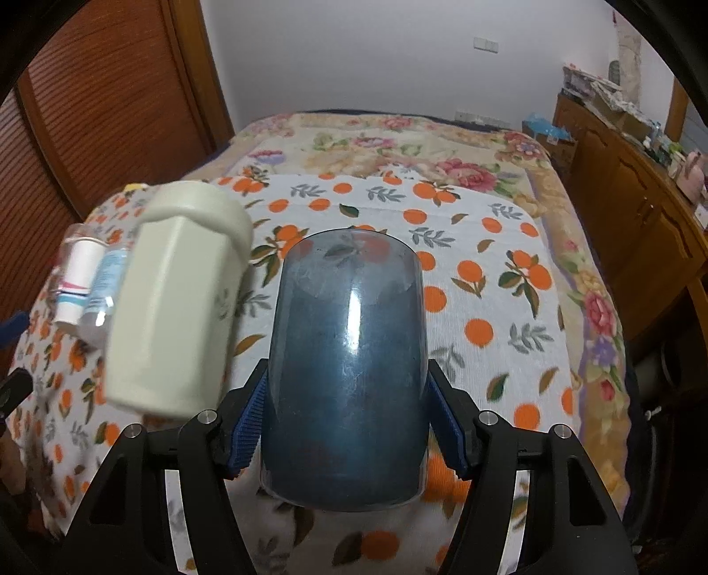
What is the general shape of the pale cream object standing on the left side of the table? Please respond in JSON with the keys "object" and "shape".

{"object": "pale cream object", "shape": "tall and upright with a rounded top"}

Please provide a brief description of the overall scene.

A gripper with black and blue fingers is positioned over a table covered with a white cloth patterned with orange fruit and leaves, with a floral cloth visible beneath it. Several containers stand on the left side of the table. Wooden cabinets and a plain, light-coloured wall are visible in the background.

How far does the camera sit from the translucent blue cup at (x=349, y=353)?

roughly 3.3 inches

When you look at this photo, can you tell me which of the two, the point at (x=515, y=88) or the point at (x=340, y=404), is positioned farther away from the camera that took it?

the point at (x=515, y=88)

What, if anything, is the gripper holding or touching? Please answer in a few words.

A translucent, blue-grey cup-like object.

what's the real distance the point at (x=405, y=144) to the point at (x=371, y=157)

roughly 6.9 inches

